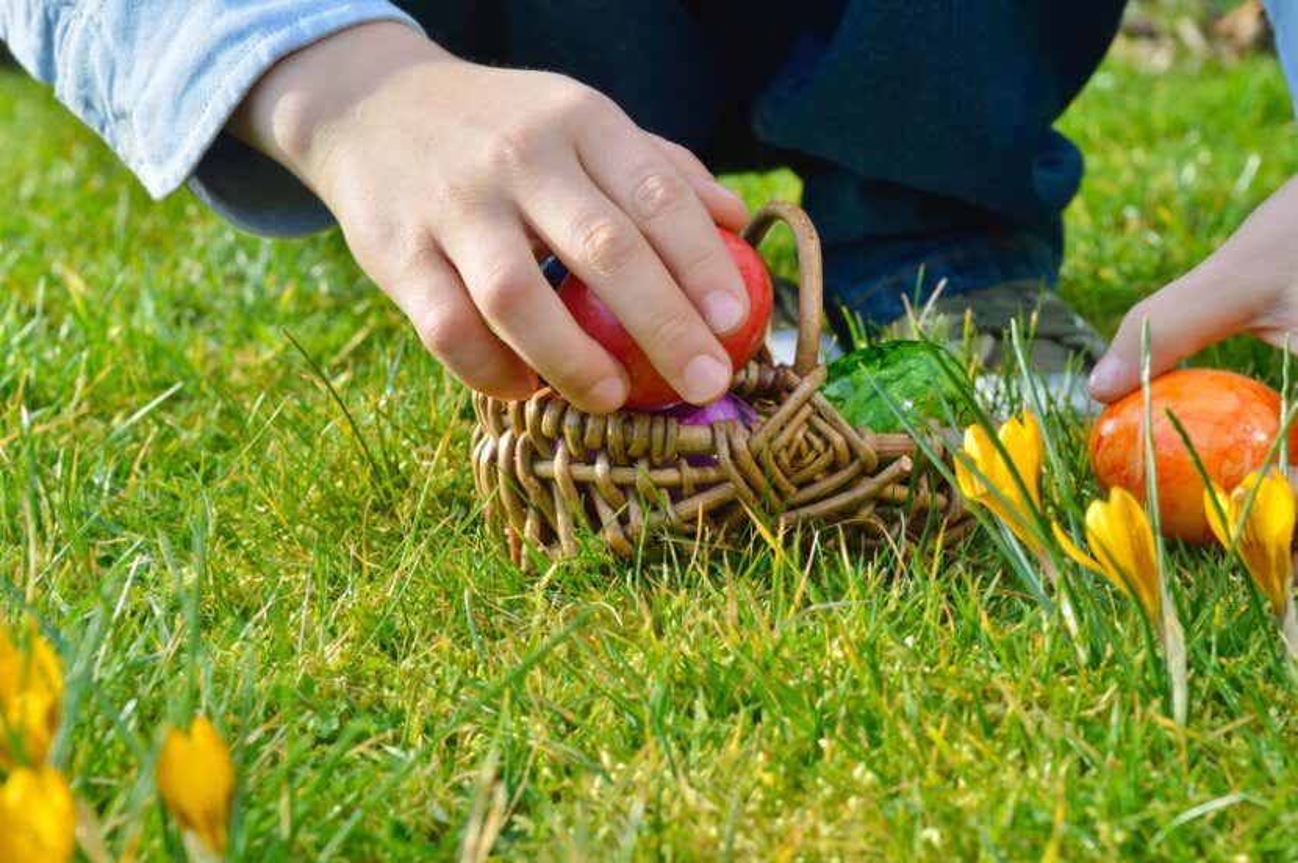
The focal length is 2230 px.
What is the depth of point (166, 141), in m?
0.651
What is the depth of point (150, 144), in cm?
65.8
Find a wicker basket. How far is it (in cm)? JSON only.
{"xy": [712, 460], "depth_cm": 60.4}
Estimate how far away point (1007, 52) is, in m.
0.806
